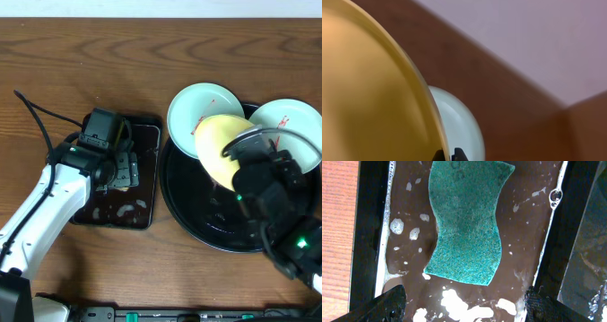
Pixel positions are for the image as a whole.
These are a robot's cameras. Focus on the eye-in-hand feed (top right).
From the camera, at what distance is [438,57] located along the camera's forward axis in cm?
47.3

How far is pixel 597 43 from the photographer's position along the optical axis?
58.3 cm

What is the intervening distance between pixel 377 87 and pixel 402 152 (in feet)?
0.134

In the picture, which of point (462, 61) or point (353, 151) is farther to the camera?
point (462, 61)

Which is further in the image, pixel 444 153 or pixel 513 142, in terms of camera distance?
pixel 513 142

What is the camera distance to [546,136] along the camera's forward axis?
62.2cm

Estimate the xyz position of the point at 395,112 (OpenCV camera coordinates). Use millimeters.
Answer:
(-40, 18, 115)

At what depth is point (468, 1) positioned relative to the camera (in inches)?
19.54

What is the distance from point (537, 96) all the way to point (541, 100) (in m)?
0.020

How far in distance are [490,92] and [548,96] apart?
1.054 ft

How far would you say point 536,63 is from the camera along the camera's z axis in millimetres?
642

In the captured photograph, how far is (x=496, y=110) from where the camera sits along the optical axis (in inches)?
20.60

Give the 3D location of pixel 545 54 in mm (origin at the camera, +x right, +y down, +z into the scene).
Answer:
(227, -74, 614)

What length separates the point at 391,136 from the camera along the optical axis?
0.115m

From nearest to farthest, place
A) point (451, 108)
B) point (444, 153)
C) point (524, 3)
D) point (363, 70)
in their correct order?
point (444, 153), point (363, 70), point (451, 108), point (524, 3)

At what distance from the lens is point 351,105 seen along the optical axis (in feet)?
0.406

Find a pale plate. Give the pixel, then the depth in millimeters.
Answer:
[461, 125], 348 millimeters

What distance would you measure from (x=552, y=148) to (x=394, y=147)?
603 millimetres

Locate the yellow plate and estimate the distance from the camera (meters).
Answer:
(325, 97), 0.127 meters
